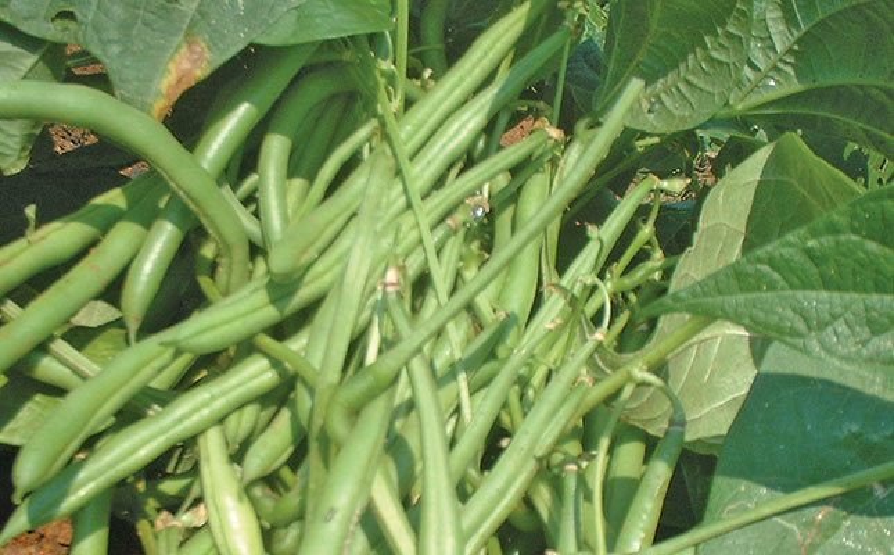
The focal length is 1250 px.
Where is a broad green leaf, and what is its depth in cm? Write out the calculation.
Location: (717, 246)
Edges: (661, 432), (794, 138)
Size in pixels = sqrt((794 - 661)^2 + (432 - 138)^2) = 323 px
Physical size ≈ 10.3 cm
Distance from the camera = focal length * physical size / size in pixels = 1250 * 10.3 / 323 = 39.9 cm
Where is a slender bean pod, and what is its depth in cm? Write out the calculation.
Location: (488, 269)
Edges: (333, 430), (641, 81)
Size in pixels = sqrt((641 - 333)^2 + (430 - 81)^2) = 465 px
Physical size ≈ 12.3 cm
Distance from the camera = focal length * physical size / size in pixels = 1250 * 12.3 / 465 = 33.1 cm
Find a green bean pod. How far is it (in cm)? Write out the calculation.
Location: (323, 274)
Edges: (185, 348), (548, 138)
Size in pixels = sqrt((548 - 185)^2 + (348 - 138)^2) = 419 px
Physical size ≈ 12.0 cm
Distance from the camera = focal length * physical size / size in pixels = 1250 * 12.0 / 419 = 35.8 cm
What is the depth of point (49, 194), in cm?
43.5
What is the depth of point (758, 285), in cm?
31.2
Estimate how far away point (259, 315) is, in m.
0.354
